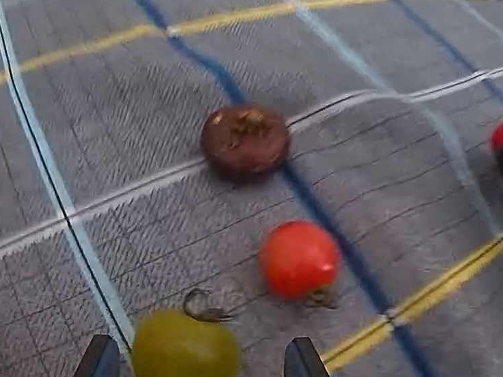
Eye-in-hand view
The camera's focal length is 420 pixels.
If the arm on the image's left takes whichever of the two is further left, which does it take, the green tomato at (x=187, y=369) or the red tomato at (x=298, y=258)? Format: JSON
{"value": "the green tomato"}
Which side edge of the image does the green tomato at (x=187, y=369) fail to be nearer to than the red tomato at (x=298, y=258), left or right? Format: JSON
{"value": "right"}
